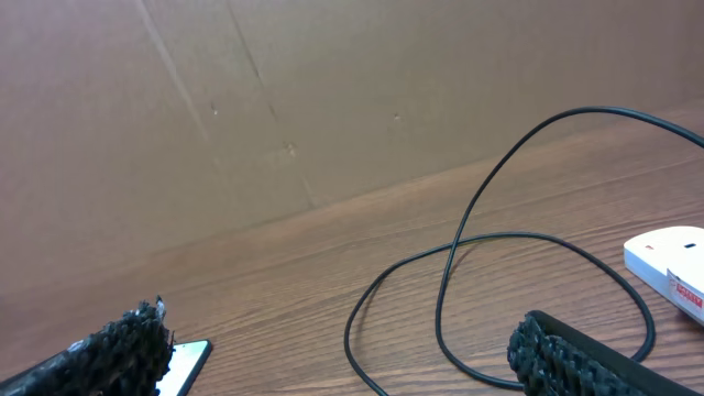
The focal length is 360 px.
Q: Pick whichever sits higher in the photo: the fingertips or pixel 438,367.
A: the fingertips
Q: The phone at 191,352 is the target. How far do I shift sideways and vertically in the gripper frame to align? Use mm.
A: 180 mm left, then 257 mm down
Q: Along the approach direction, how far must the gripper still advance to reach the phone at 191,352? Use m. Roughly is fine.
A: 0.22 m
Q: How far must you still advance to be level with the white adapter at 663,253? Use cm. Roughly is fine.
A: 17 cm
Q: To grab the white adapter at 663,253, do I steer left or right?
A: right
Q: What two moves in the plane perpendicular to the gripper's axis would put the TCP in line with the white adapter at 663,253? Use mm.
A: 248 mm right, then 86 mm down
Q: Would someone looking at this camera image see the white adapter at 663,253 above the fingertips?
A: yes
